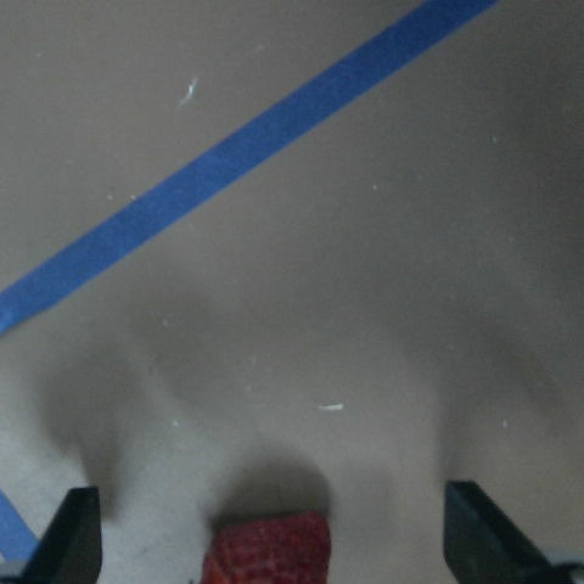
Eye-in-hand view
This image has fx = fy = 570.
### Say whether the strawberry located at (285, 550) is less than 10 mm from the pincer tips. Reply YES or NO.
NO

